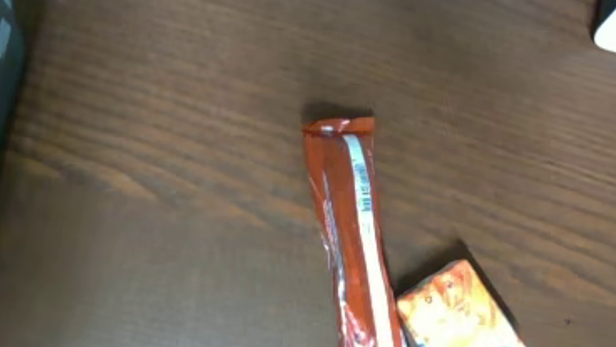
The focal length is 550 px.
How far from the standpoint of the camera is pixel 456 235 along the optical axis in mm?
367

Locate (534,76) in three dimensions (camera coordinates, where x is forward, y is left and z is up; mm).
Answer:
(395, -166, 71)

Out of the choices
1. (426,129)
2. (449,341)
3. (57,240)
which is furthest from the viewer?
(426,129)

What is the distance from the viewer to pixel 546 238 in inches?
14.57

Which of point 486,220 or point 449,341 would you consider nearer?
point 449,341

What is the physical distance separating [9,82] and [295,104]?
0.583 feet

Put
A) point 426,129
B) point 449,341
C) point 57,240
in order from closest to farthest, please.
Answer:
point 449,341
point 57,240
point 426,129

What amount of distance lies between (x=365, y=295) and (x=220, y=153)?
13.6 cm

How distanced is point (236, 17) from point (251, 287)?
0.611 feet

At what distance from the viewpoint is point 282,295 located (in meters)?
0.35

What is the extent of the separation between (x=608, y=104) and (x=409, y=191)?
167 millimetres

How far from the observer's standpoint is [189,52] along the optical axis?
38.6 cm

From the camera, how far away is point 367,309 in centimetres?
32.8

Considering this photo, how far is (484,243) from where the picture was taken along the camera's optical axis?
36.7 centimetres

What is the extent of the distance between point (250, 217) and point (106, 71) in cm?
13.8

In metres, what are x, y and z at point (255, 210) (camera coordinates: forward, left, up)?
(0.364, 0.035, -0.025)

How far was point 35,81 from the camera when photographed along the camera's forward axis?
376 millimetres

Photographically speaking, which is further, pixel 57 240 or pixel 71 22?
pixel 71 22

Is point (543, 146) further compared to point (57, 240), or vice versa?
point (543, 146)

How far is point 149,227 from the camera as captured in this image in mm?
359

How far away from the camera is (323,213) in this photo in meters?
0.35

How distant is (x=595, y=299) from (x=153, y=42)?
0.35 meters

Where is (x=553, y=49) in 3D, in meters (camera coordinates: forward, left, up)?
(0.400, -0.182, 0.091)
